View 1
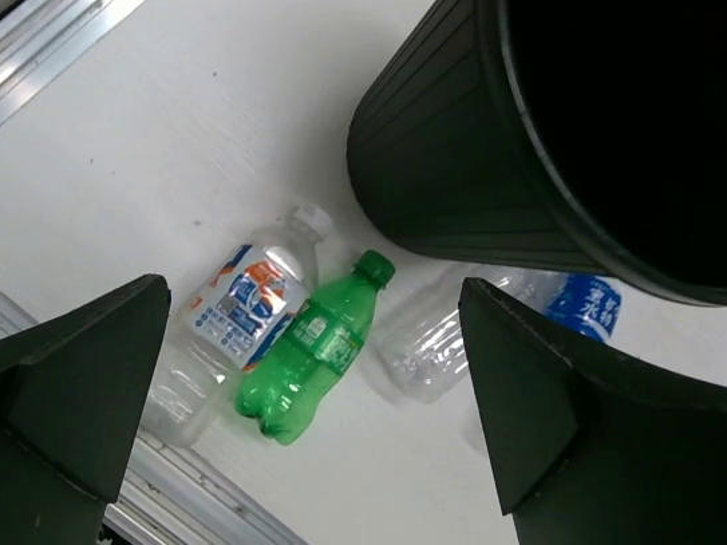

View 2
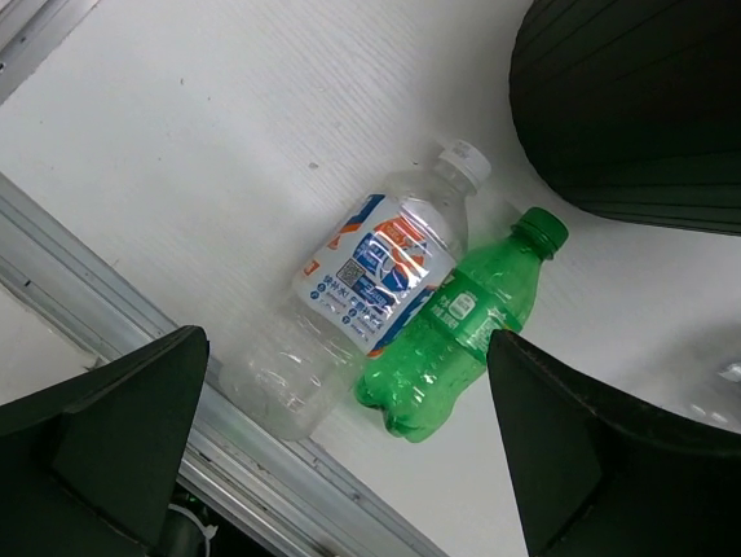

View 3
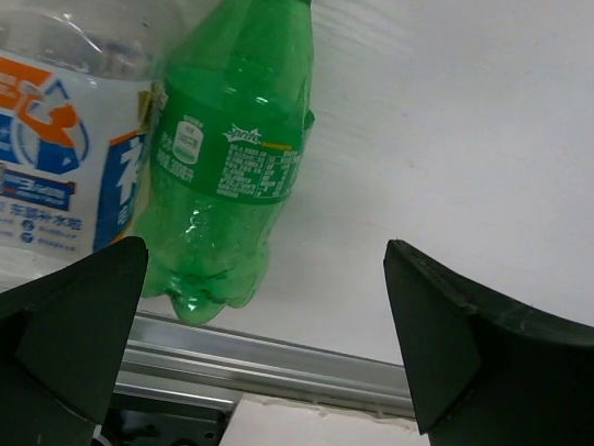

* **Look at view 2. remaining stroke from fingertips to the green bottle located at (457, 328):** 80 millimetres.
